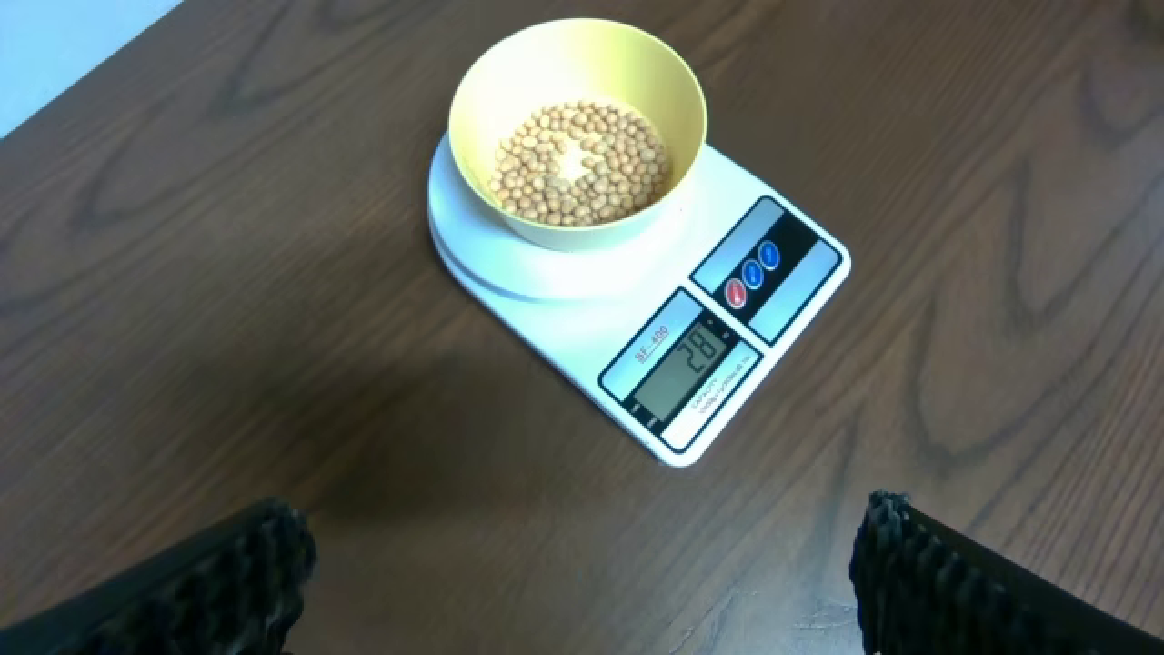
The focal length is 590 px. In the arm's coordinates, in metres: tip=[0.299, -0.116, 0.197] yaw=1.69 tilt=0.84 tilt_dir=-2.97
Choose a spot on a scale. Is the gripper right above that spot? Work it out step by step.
Scale: at (664, 317)
Going straight down, the gripper lands at: (610, 557)
Gap right in the image ≈ 0.029 m
Gap up in the image ≈ 0.114 m
Image right, in the arm's axes = (cos(yaw), sin(yaw)) = (cos(1.69), sin(1.69)) = (-0.119, 0.993)
Image up, in the arm's axes = (-sin(yaw), cos(yaw)) = (-0.993, -0.119)
Move = gap right · image right + gap up · image up = 0.029 · (-0.119, 0.993) + 0.114 · (-0.993, -0.119) = (-0.117, 0.015) m
Goal = tip + move = (0.299, -0.116) + (-0.117, 0.015) = (0.182, -0.101) m
Length of the move = √((-0.117)² + 0.015²) = 0.118 m
Lined up (within 0.02 m)? 0.118 ≥ 0.02, so no
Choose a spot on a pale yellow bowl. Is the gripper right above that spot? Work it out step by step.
Pale yellow bowl: at (579, 57)
Going straight down, the gripper lands at: (610, 557)
Gap right in the image ≈ -0.013 m
Gap up in the image ≈ 0.238 m
Image right, in the arm's axes = (cos(yaw), sin(yaw)) = (cos(1.69), sin(1.69)) = (-0.119, 0.993)
Image up, in the arm's axes = (-sin(yaw), cos(yaw)) = (-0.993, -0.119)
Move = gap right · image right + gap up · image up = -0.013 · (-0.119, 0.993) + 0.238 · (-0.993, -0.119) = (-0.235, -0.041) m
Goal = tip + move = (0.299, -0.116) + (-0.235, -0.041) = (0.064, -0.157) m
Length of the move = √((-0.235)² + (-0.041)²) = 0.239 m
Lined up (within 0.02 m)? 0.239 ≥ 0.02, so no
